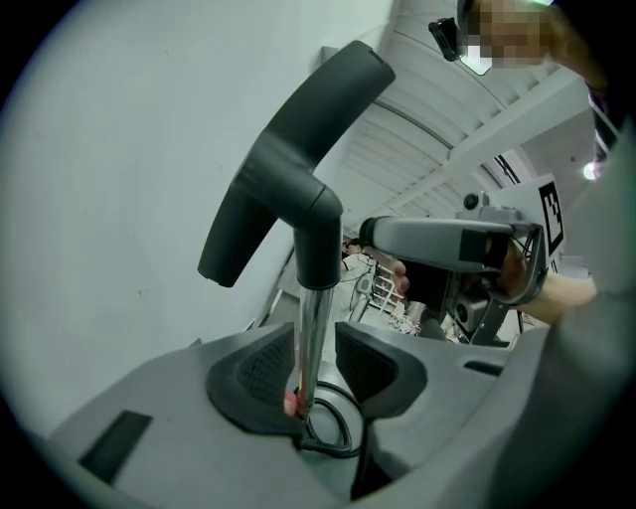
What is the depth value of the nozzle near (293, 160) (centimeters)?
I'd say 9.0 centimeters.

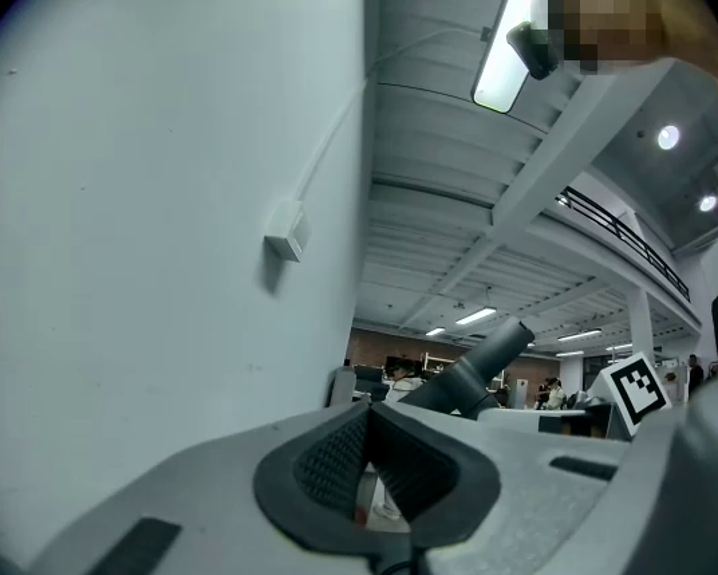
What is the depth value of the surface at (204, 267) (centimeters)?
I'd say 20.7 centimeters.

